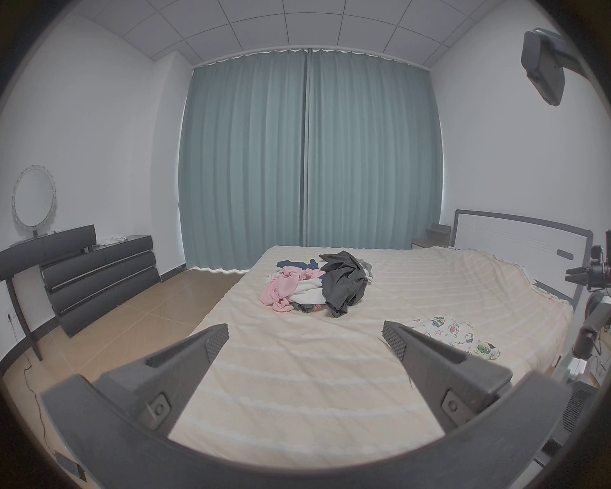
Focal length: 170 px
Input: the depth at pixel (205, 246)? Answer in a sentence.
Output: Pixel (205, 246) lies at roughly 1.90 m from the camera.
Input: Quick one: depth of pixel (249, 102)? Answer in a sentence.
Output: Looking through the camera, pixel (249, 102) is about 1.49 m away.
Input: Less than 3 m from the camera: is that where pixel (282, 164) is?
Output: yes
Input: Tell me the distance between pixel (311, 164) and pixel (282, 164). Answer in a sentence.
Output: The 3D distance between pixel (311, 164) and pixel (282, 164) comes to 0.31 m.
